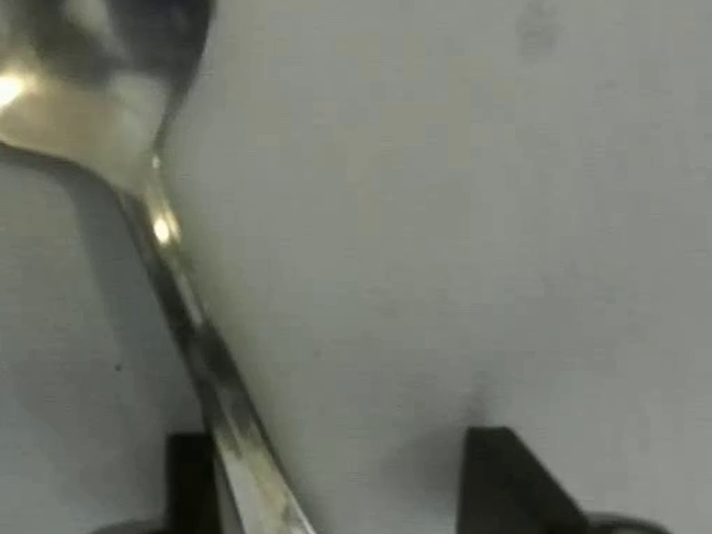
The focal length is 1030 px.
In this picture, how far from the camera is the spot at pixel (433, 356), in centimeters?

I'd say 16.6 cm.

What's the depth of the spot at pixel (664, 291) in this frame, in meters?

Close to 0.172 m.

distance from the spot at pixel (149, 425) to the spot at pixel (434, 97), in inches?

My estimate is 2.5 in.

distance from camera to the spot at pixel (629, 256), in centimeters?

Approximately 16.9 cm.

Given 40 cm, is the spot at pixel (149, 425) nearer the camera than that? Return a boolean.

true

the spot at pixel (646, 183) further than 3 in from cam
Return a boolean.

true

